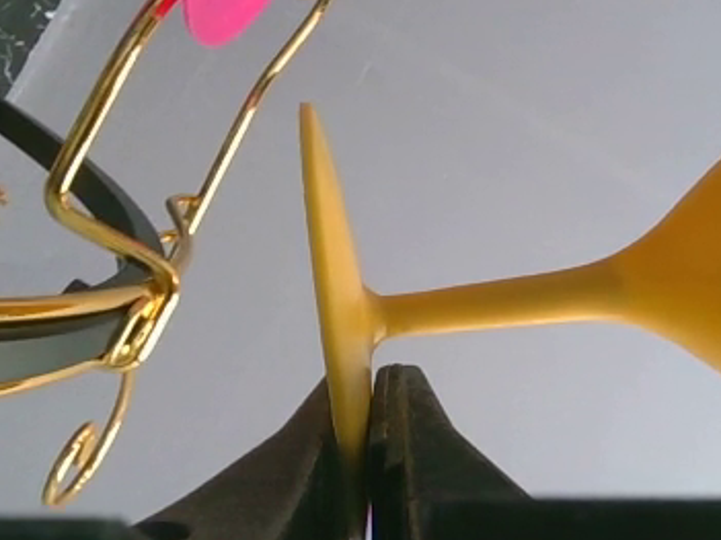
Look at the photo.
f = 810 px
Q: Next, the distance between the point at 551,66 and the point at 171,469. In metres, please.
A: 0.471 metres.
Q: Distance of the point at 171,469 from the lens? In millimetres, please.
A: 689 millimetres.
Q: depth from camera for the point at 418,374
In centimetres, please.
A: 13.9 centimetres.
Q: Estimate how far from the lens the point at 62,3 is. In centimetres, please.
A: 66.4 centimetres.
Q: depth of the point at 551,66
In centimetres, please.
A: 68.7 centimetres.
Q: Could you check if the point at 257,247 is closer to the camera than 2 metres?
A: Yep.
